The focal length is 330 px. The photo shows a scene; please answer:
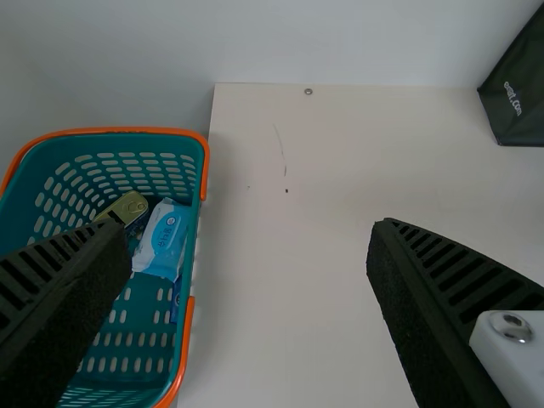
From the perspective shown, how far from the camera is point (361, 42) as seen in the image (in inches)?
20.67

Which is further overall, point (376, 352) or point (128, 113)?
point (128, 113)

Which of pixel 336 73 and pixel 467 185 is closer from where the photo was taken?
pixel 467 185

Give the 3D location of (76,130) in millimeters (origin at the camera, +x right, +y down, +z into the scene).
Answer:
(-294, -102, 494)

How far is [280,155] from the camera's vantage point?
53.0cm

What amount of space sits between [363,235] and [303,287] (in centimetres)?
11.5

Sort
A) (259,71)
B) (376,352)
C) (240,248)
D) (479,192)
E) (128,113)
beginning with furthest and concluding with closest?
(128,113) → (259,71) → (479,192) → (240,248) → (376,352)

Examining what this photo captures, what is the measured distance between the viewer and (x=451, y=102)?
0.587 m

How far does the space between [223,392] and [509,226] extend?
457mm

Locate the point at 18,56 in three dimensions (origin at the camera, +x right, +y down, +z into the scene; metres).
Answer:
(-0.420, -0.235, 0.544)

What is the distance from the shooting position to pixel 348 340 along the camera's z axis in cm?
40.9

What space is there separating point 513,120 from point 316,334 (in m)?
0.457

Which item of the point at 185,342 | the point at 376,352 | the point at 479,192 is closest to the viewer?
the point at 185,342

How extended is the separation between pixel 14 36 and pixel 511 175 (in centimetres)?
81.5

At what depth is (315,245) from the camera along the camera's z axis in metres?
0.463

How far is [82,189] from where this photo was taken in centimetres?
55.6

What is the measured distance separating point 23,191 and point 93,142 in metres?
0.117

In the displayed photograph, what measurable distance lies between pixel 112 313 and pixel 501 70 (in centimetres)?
76.5

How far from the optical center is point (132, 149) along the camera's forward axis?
52.3cm

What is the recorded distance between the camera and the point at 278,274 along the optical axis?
445mm

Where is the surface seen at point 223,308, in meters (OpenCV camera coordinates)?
(-0.063, 0.141, 0.425)

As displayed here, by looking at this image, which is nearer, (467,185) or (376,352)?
(376,352)

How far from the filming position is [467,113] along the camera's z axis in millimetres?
577
